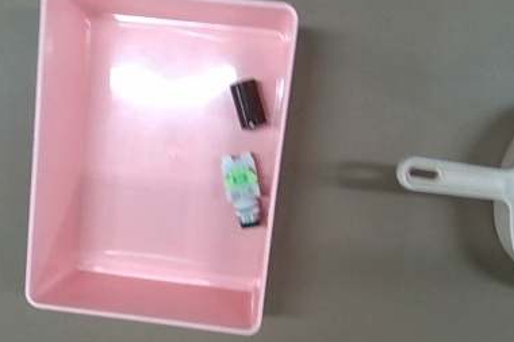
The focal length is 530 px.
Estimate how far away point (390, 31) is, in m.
0.575
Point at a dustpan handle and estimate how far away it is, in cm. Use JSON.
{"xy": [425, 176], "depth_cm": 59.0}
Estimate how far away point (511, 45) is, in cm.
57.2
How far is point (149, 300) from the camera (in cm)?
56.9
